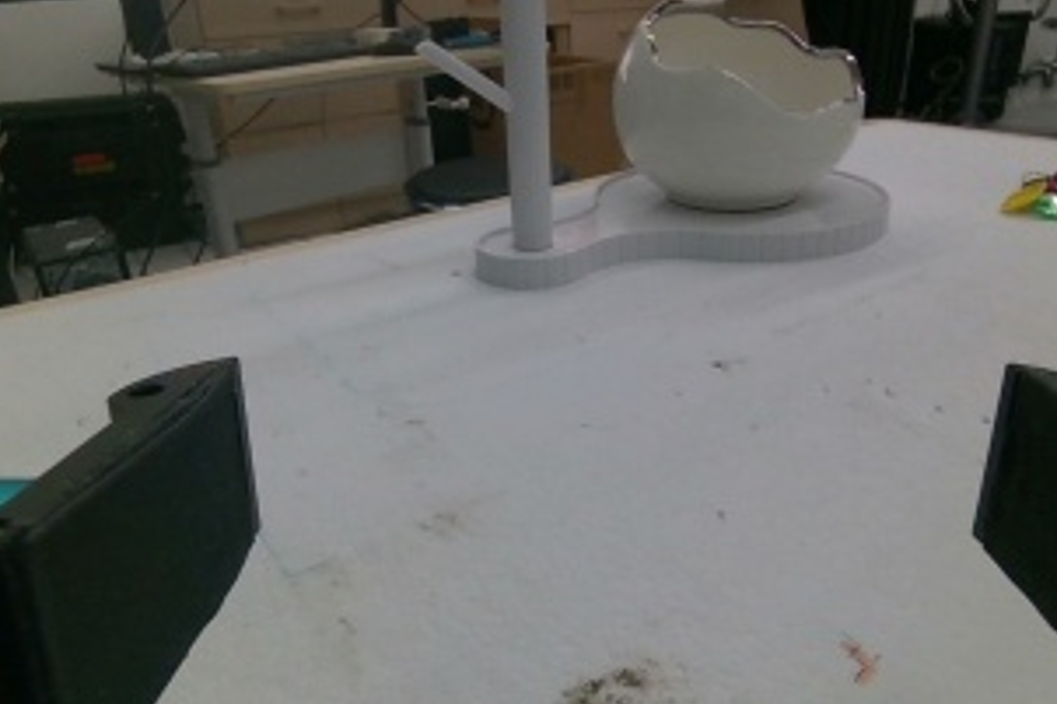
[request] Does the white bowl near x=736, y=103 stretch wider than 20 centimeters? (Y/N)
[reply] N
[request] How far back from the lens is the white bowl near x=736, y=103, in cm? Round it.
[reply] 37 centimeters
